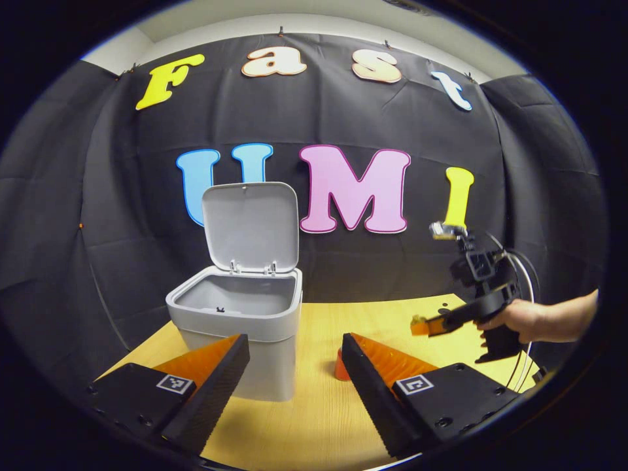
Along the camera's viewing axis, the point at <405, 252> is 71.8 cm out.
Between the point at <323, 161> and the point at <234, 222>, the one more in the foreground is the point at <234, 222>.
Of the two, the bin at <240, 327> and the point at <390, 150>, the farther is the point at <390, 150>.
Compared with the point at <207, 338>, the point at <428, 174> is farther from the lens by 37.8 cm.
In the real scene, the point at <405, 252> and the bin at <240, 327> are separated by 65.3 cm, point to point.
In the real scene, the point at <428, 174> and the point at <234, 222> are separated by 64.4 cm, point to point.
